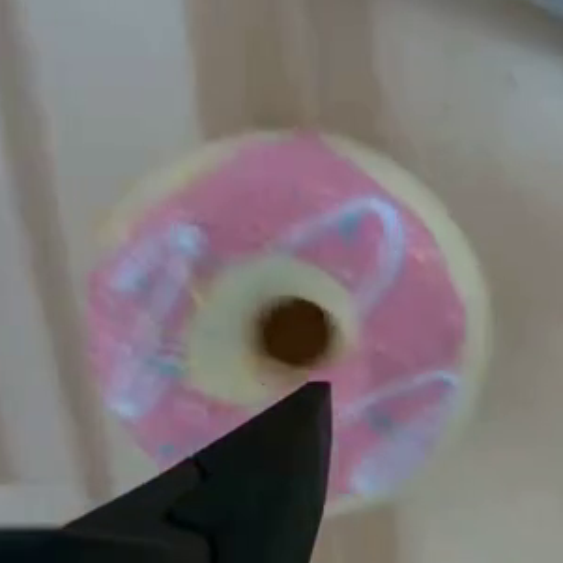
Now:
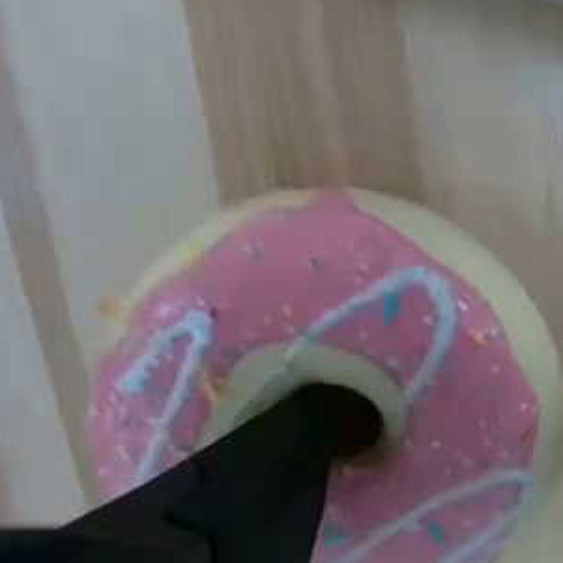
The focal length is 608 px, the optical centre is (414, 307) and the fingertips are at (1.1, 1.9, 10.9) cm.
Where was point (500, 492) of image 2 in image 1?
[434, 389]
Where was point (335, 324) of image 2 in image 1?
[302, 241]
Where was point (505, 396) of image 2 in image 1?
[440, 309]
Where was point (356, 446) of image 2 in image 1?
[312, 353]
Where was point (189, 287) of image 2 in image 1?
[180, 204]
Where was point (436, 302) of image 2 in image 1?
[386, 227]
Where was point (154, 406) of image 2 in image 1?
[142, 302]
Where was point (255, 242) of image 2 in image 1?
[238, 170]
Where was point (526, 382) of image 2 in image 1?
[457, 298]
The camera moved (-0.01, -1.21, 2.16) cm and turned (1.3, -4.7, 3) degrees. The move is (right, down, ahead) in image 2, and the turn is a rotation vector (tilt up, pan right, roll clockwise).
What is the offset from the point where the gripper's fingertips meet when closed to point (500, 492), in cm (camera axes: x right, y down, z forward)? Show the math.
Match in image 1: (434, 389)
Lens distortion: small
Without the rotation = (434, 389) rotated by (-1.3, 4.7, -3) degrees = (489, 401)
Parallax in y = 401 - 492 = -91 px
Pixels from centre = 401 - 307 = 94 px
Depth = (focal length · move down - pixels from centre · move ahead) / parallax = (608 · (-1.21) - 94 · 2.16) / (-91) = (-735.68 - 203.04) / (-91) = -938.72 / (-91) = 10.3 cm
Right of the camera = (x - centre x) · depth / focal length = (500 - 414) · 10.3 / 608 = 1.5 cm
Down from the camera = (y - centre y) · depth / focal length = (492 - 307) · 10.3 / 608 = 3.1 cm
From the fingertips = (right, down, depth) - fingertips = (1.5, 3.1, 10.3) - (1.1, 1.9, 10.9) = (0.4, 1.2, -0.6) cm
If I closed now, would that point be between the fingertips? maybe
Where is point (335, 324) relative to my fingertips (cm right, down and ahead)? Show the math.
Match in image 1: (302, 241)
Lens distortion: small
Without the rotation = (302, 241) rotated by (-1.3, 4.7, -3) degrees = (350, 260)
Parallax in y = 260 - 324 = -64 px
Pixels from centre = 260 - 307 = -47 px
Depth = (focal length · move down - pixels from centre · move ahead) / parallax = (608 · (-1.21) - (-47) · 2.16) / (-64) = (-735.68 - (-101.52)) / (-64) = -634.16 / (-64) = 9.9 cm
Right of the camera = (x - centre x) · depth / focal length = (335 - 414) · 9.9 / 608 = -1.3 cm
Down from the camera = (y - centre y) · depth / focal length = (324 - 307) · 9.9 / 608 = 0.3 cm
From the fingertips = (right, down, depth) - fingertips = (-1.3, 0.3, 9.9) - (1.1, 1.9, 10.9) = (-2.4, -1.6, -1.0) cm
If I closed now, would that point be between the fingertips? no
